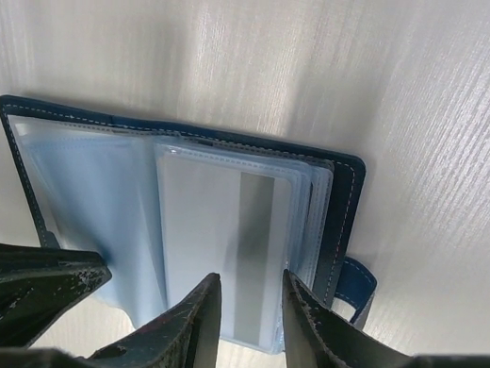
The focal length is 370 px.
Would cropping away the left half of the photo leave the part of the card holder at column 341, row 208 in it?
yes
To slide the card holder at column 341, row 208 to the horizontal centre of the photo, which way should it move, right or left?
left
